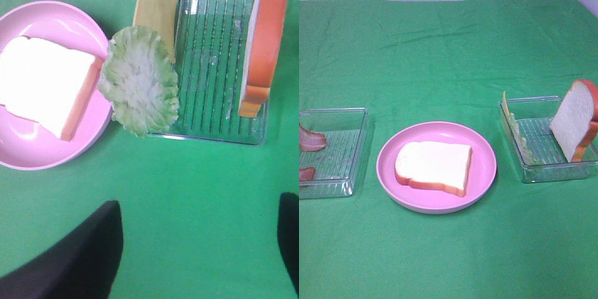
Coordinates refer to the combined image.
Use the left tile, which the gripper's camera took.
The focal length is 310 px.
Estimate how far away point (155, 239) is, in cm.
35.1
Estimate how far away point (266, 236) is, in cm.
32.7
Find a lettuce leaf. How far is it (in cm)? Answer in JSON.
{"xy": [139, 80], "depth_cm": 30.3}
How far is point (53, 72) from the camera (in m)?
0.381
